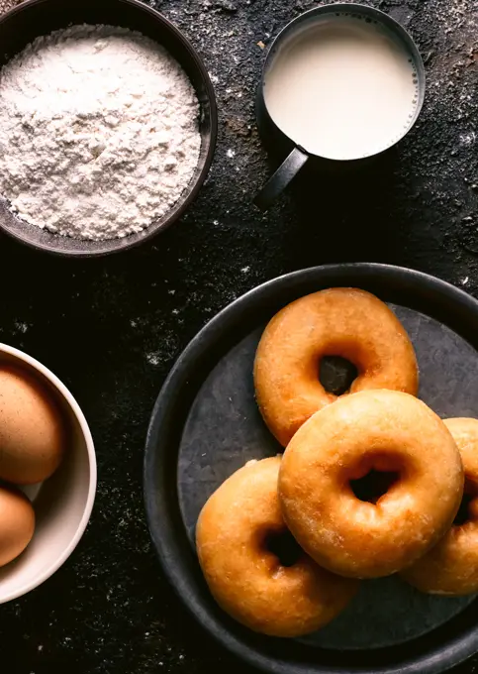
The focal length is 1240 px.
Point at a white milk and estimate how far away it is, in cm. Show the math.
Position in the image: (341, 87)
Endpoints: (266, 79), (417, 95)
Apparent size = √((417 − 266)² + (95 − 79)²) = 152 px
Physical size ≈ 6.9 cm
Depth = focal length × physical size / apparent size = 1240 × 6.9 / 152 = 56.3 cm
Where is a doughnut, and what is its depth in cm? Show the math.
Position in the image: (380, 505)
Endpoints: (313, 558), (428, 407)
Apparent size = √((428 − 313)² + (558 − 407)²) = 190 px
Physical size ≈ 8.0 cm
Depth = focal length × physical size / apparent size = 1240 × 8.0 / 190 = 52.2 cm
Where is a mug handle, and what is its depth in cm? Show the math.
Position in the image: (281, 177)
Endpoints: (257, 207), (303, 148)
Apparent size = √((303 − 257)² + (207 − 148)²) = 75 px
Physical size ≈ 3.2 cm
Depth = focal length × physical size / apparent size = 1240 × 3.2 / 75 = 52.9 cm
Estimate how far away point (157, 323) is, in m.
0.598
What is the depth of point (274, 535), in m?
0.569
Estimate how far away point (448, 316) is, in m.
0.585
